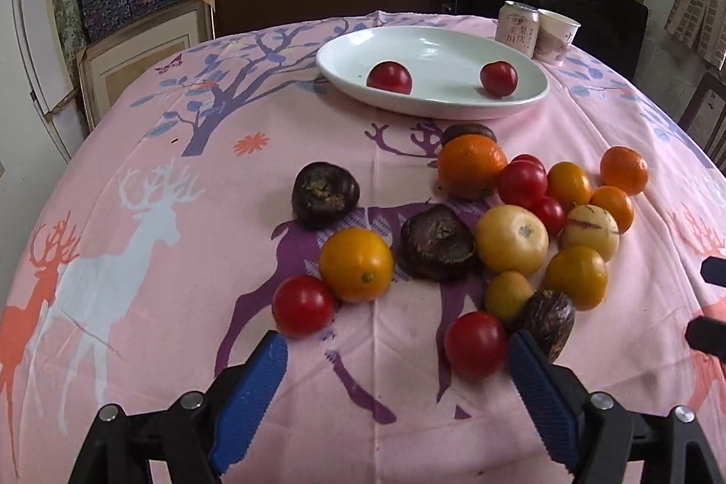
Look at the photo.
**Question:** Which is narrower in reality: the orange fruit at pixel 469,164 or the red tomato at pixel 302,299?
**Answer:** red tomato

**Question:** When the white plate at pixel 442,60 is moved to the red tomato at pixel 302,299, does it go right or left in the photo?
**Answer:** left

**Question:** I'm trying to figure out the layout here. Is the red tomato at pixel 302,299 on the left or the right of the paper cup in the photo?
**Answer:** left

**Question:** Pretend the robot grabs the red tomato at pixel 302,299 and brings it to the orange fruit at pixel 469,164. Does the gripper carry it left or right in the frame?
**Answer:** right

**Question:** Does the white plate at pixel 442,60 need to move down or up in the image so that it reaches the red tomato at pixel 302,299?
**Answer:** down

